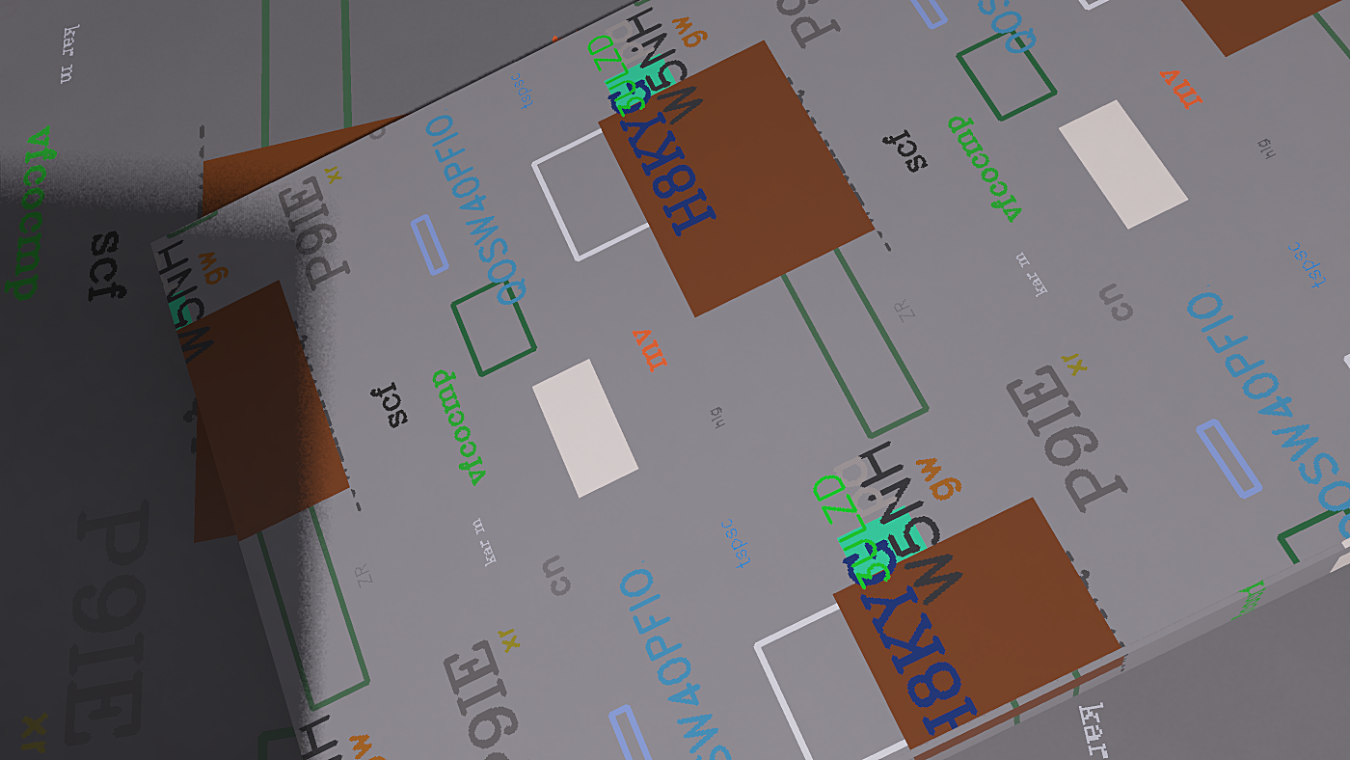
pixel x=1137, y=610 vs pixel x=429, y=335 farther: pixel x=429, y=335
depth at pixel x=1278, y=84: 258 millimetres
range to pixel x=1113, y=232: 254 millimetres
